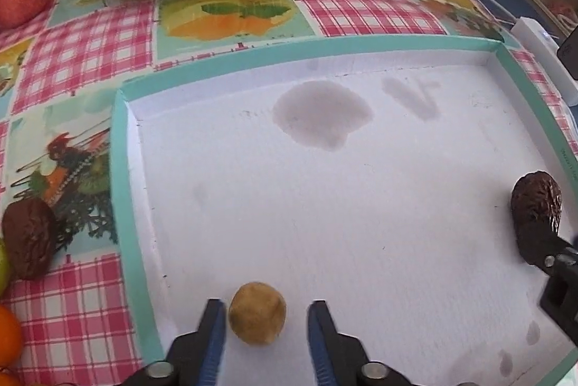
<question>Which direction on screen, down or up, brings the dark wrinkled avocado to the white tray at (121, 179)?</question>
<answer>Up.</answer>
<question>The dark wrinkled avocado stays put; if you carried the small tan round fruit at (256, 312) there, would you move it right or left across the image?</question>
<answer>Left.</answer>
<question>Is the small tan round fruit at (256, 312) slimmer than 43 millimeters? Yes or no?</question>
<answer>Yes.</answer>
<question>Which vertical direction in the frame gets the white tray at (121, 179) over to the small tan round fruit at (256, 312)?</question>
<answer>Down.</answer>
<question>What horizontal direction, left or right, takes the dark wrinkled avocado to the white tray at (121, 179) in this picture?</question>
<answer>Right.</answer>
